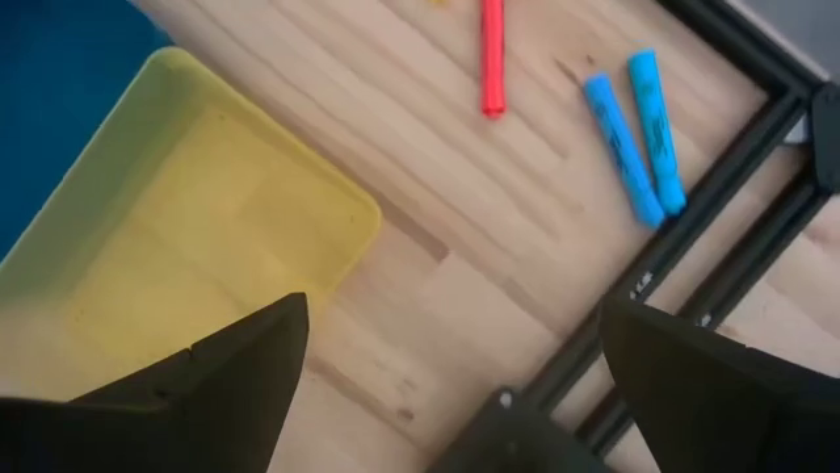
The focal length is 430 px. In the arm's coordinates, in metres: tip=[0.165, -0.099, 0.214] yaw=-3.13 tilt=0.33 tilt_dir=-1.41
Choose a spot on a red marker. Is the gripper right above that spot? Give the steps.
Red marker: at (492, 59)
Going straight down, the gripper lands at: (443, 253)
Error right in the picture ~ 0.036 m
Error up in the picture ~ 0.148 m
Picture right, in the arm's axes = (cos(yaw), sin(yaw)) = (cos(-3.13), sin(-3.13)) = (-1.000, -0.012)
Picture up, in the arm's axes = (-sin(yaw), cos(yaw)) = (0.012, -1.000)
Move = error right * picture right + error up * picture up = 0.036 * (-1.000, -0.012) + 0.148 * (0.012, -1.000) = (-0.034, -0.148) m
New position = tip + move = (0.165, -0.099) + (-0.034, -0.148) = (0.131, -0.247) m
Length of the move = sqrt((-0.034)**2 + (-0.148)**2) = 0.152 m
Lined up (within 0.02 m)? 0.152 >= 0.02, so no
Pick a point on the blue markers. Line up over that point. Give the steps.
Blue markers: at (655, 130)
Going straight down, the gripper lands at: (443, 253)
Error right in the picture ~ 0.158 m
Error up in the picture ~ 0.094 m
Picture right, in the arm's axes = (cos(yaw), sin(yaw)) = (cos(-3.13), sin(-3.13)) = (-1.000, -0.012)
Picture up, in the arm's axes = (-sin(yaw), cos(yaw)) = (0.012, -1.000)
Move = error right * picture right + error up * picture up = 0.158 * (-1.000, -0.012) + 0.094 * (0.012, -1.000) = (-0.157, -0.096) m
New position = tip + move = (0.165, -0.099) + (-0.157, -0.096) = (0.008, -0.195) m
Length of the move = sqrt((-0.157)**2 + (-0.096)**2) = 0.184 m
Lined up to begin with (within 0.02 m)? 0.184 >= 0.02, so no
